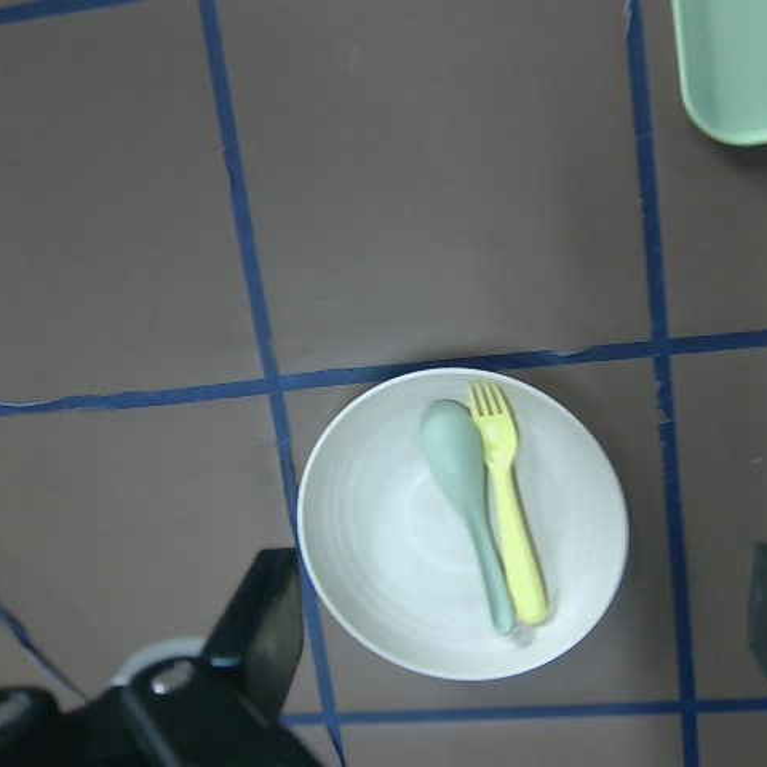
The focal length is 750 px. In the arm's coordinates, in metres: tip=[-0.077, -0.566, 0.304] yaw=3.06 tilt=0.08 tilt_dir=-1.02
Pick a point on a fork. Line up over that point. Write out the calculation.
Fork: at (489, 406)
Going straight down, the gripper lands at: (522, 374)
Offset right in the picture ≈ -0.020 m
Offset up in the picture ≈ -0.019 m
Picture right, in the arm's axes = (cos(yaw), sin(yaw)) = (cos(3.06), sin(3.06)) = (-0.997, 0.082)
Picture up, in the arm's axes = (-sin(yaw), cos(yaw)) = (-0.082, -0.997)
Move = offset right · picture right + offset up · picture up = -0.020 · (-0.997, 0.082) + (-0.019) · (-0.082, -0.997) = (0.021, 0.017) m
Goal = tip + move = (-0.077, -0.566) + (0.021, 0.017) = (-0.056, -0.549) m
Length of the move = √(0.021² + 0.017²) = 0.027 m
Lined up already (within 0.02 m)? 0.027 ≥ 0.02, so no
